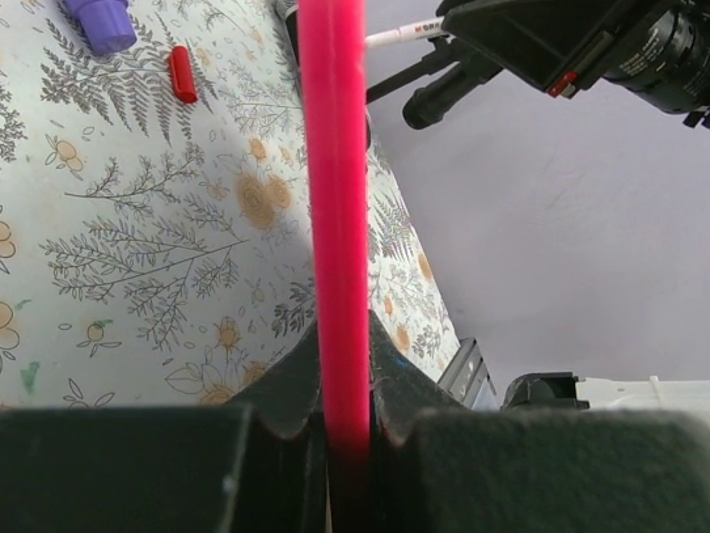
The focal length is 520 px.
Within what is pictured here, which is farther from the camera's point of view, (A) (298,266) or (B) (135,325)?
(A) (298,266)

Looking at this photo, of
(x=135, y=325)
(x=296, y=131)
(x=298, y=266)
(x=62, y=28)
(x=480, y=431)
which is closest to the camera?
(x=480, y=431)

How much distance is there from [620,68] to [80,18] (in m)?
0.331

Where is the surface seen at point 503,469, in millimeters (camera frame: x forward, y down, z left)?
(33, 13, -9)

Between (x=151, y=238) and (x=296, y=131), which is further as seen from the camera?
(x=296, y=131)

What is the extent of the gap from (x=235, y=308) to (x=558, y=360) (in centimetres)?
55.7

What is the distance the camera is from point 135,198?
28.3 centimetres

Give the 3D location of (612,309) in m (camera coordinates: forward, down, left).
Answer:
(0.693, 0.058, -0.349)

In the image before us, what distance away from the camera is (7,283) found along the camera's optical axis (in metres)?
0.207

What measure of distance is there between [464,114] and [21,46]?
58.4 cm

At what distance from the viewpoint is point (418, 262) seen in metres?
0.689

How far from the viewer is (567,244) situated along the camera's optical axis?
0.700 metres

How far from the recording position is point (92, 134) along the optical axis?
27.1 cm

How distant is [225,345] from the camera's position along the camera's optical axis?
308 millimetres

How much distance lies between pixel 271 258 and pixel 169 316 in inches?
4.62

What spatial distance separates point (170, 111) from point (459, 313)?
1.792ft

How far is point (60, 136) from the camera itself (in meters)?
0.253

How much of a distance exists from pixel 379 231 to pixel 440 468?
573 mm

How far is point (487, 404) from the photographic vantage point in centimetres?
73.8

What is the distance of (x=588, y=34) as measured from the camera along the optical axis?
1.001 feet

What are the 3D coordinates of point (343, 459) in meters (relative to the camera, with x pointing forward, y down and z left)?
(0.076, 0.028, 0.002)

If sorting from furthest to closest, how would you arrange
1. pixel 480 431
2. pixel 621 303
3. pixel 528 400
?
pixel 621 303 → pixel 528 400 → pixel 480 431

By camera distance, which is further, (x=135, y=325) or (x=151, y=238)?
(x=151, y=238)
